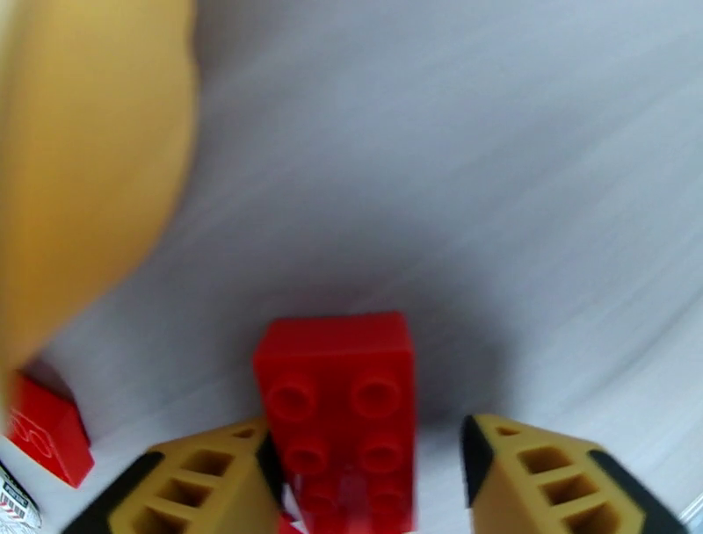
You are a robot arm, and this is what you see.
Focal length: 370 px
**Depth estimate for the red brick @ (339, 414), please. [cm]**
6.7

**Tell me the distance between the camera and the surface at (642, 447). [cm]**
10.2

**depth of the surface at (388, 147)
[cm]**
7.6

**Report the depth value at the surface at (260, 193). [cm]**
7.8

